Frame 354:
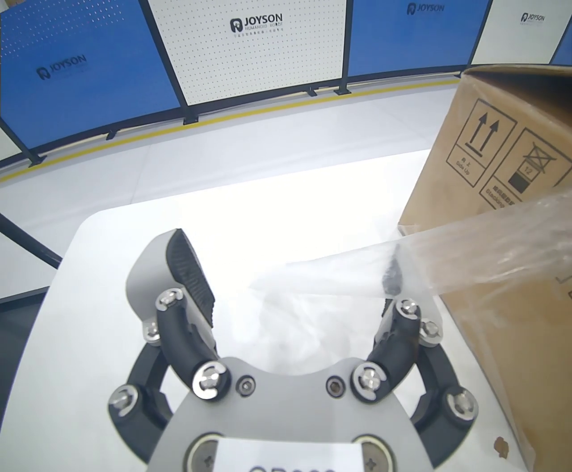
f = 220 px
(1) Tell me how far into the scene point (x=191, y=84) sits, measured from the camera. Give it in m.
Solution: 1.719 meters
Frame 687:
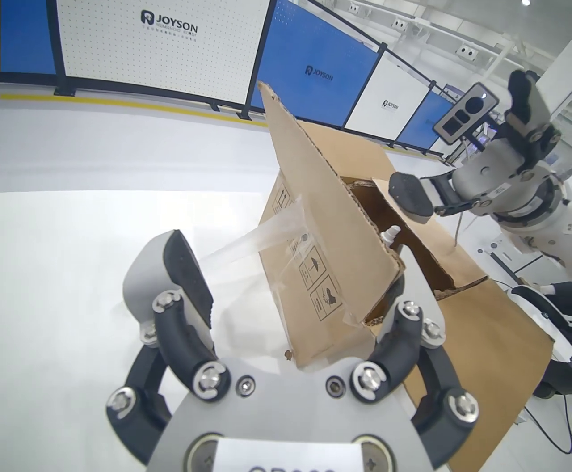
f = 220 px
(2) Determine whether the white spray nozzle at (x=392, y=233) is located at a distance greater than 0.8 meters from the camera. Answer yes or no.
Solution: no
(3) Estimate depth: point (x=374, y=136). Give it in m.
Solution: 3.436 meters
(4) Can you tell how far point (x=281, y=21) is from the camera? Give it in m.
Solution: 1.767 meters
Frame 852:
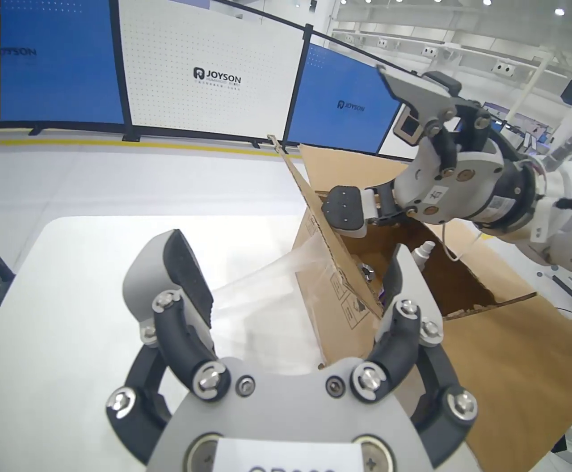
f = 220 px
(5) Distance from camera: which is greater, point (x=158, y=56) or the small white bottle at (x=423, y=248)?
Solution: point (x=158, y=56)
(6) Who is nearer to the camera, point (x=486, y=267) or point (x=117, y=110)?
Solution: point (x=486, y=267)
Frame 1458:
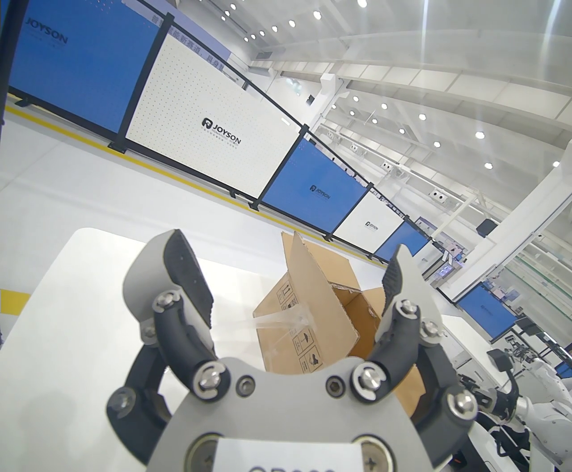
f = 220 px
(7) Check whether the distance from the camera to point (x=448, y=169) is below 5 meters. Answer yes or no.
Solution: no
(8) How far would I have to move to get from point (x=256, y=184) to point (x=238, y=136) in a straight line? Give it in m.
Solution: 0.584 meters
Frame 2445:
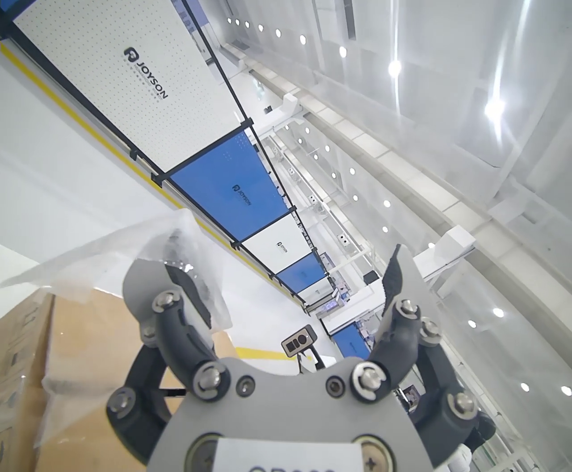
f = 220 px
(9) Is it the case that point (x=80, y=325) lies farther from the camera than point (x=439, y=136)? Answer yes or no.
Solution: no
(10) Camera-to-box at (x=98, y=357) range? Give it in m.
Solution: 0.199 meters
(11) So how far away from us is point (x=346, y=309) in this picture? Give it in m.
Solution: 6.833 meters
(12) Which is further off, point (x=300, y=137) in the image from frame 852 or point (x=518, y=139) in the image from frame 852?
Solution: point (x=518, y=139) in the image from frame 852
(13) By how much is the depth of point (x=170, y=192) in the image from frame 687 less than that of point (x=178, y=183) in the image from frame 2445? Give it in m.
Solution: 1.894 meters
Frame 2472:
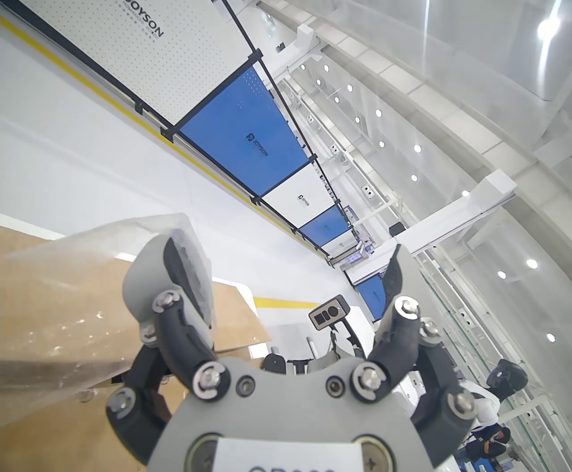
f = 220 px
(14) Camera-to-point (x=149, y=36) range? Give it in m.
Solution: 1.440 meters
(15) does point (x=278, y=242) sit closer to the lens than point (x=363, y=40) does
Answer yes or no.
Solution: yes
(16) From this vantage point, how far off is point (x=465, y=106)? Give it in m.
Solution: 6.426 meters
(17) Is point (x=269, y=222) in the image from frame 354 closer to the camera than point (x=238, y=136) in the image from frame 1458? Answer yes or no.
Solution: yes
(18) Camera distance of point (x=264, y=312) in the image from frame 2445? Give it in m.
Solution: 3.108 meters
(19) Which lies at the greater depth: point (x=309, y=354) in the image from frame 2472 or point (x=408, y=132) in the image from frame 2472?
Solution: point (x=408, y=132) in the image from frame 2472
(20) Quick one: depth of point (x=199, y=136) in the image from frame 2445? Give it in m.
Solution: 2.057 meters
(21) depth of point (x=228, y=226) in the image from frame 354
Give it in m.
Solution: 0.285 meters
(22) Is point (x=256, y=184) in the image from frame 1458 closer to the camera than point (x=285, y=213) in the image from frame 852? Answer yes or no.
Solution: no
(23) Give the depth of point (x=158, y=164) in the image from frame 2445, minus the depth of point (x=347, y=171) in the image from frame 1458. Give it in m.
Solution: -0.885 meters
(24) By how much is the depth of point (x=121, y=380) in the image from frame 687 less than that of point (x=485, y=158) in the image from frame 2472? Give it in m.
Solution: 5.787 meters
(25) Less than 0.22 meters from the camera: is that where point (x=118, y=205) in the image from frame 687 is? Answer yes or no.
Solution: no
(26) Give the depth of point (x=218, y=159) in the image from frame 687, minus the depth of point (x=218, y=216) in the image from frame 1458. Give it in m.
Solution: -0.456 meters
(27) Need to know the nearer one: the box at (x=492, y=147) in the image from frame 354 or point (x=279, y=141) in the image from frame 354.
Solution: the box at (x=492, y=147) in the image from frame 354
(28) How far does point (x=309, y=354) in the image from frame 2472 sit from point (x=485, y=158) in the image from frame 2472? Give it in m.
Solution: 7.671 meters
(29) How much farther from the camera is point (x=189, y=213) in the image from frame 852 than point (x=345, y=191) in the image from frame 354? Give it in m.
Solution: 1.061 meters
